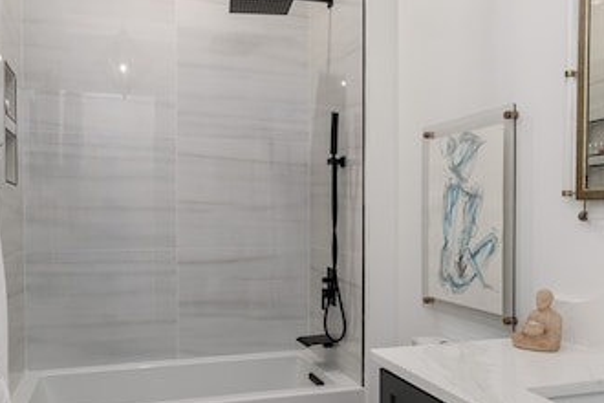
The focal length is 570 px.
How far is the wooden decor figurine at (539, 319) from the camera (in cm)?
158.9
